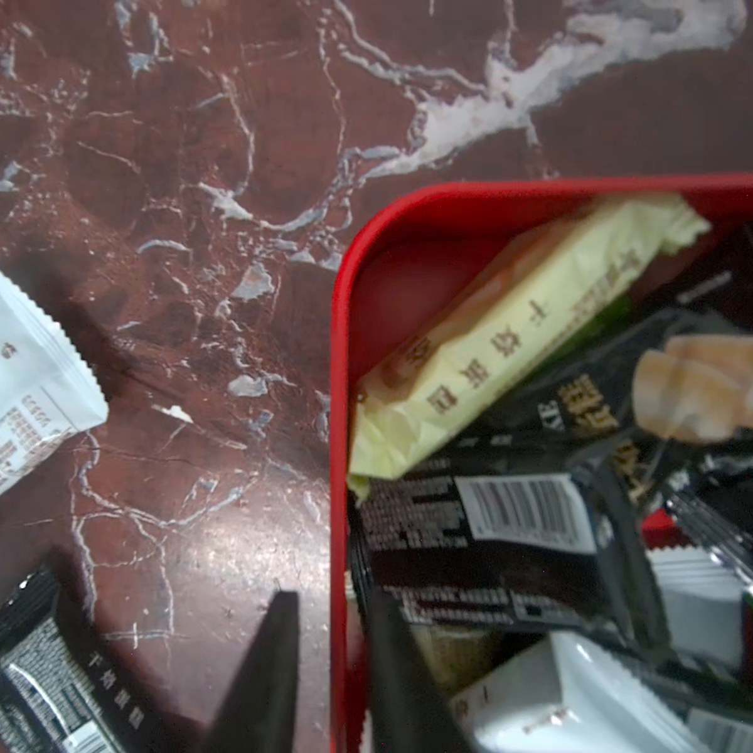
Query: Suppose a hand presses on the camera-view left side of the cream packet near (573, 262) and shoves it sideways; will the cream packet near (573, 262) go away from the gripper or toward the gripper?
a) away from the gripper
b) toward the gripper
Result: a
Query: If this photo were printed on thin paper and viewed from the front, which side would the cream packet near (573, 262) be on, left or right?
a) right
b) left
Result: a
